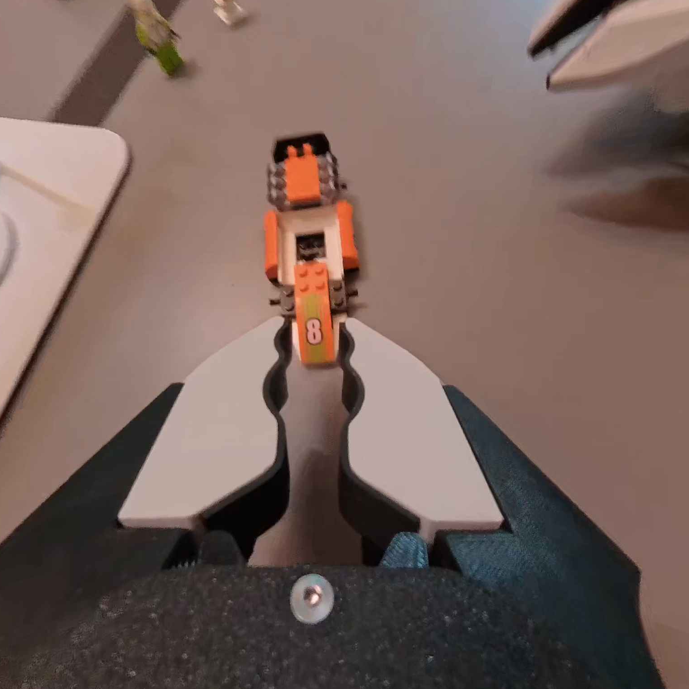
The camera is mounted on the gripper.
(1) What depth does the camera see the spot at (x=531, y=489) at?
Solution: The spot at (x=531, y=489) sits about 7.1 centimetres away.
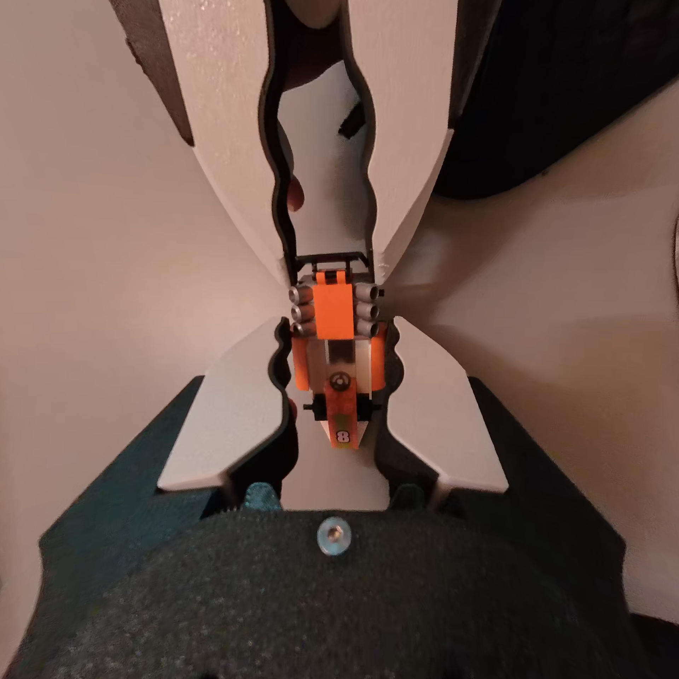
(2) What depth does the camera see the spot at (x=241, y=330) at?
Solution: The spot at (x=241, y=330) sits about 19.1 centimetres away.
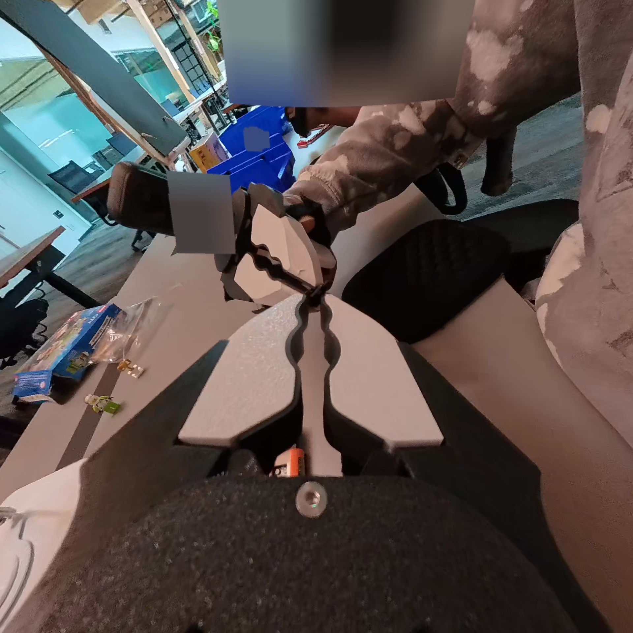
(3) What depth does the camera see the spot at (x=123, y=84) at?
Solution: The spot at (x=123, y=84) sits about 86.5 centimetres away.
